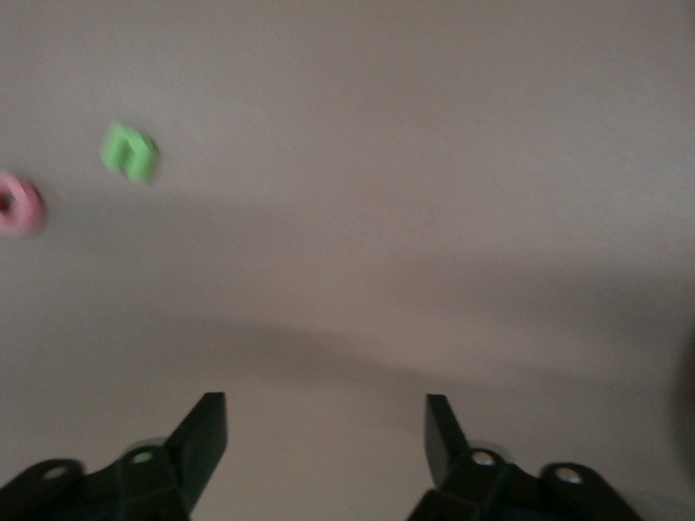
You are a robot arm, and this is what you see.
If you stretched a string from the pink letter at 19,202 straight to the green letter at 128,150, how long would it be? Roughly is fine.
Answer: approx 7 centimeters
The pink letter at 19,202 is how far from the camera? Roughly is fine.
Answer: Estimated at 24 centimeters.
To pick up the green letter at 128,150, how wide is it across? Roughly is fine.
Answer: Approximately 3 centimeters.
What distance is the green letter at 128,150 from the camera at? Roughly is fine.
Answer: Around 24 centimeters.
